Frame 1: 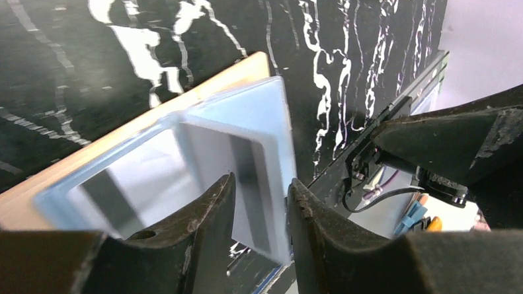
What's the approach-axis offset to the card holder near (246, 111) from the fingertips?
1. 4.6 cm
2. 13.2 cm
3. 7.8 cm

1. 4.6 cm

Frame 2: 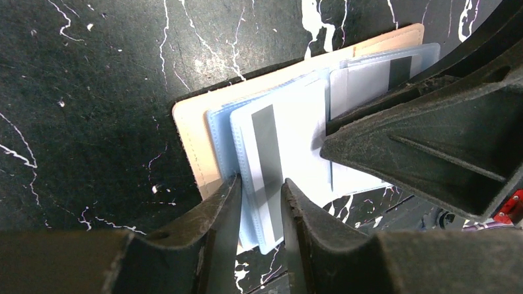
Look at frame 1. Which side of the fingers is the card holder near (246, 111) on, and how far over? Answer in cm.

left: 0.8 cm

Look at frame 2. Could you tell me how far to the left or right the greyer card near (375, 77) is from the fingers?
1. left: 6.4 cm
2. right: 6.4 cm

2. right: 6.4 cm

